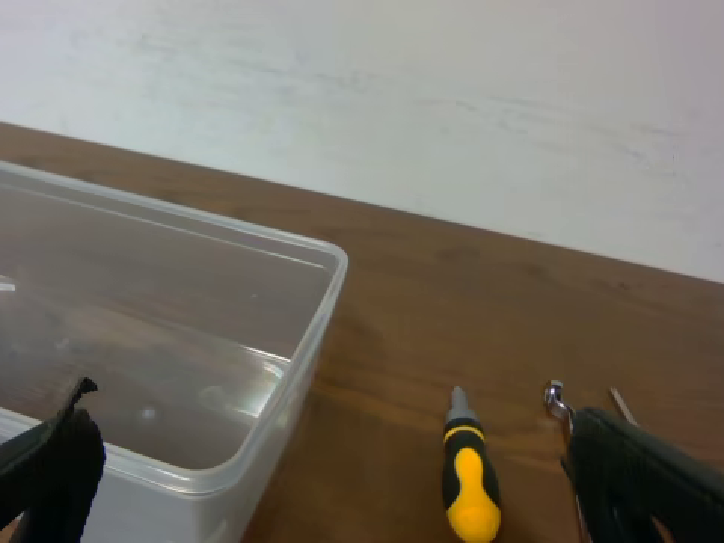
Question: Would a small pan to the right move the container at x=52, y=278 closer to the edge of the picture?
[1] no [2] yes
Answer: 2

Question: Would the test x > width / 2 evaluate to true for the container at x=52, y=278?
[1] yes [2] no
Answer: 2

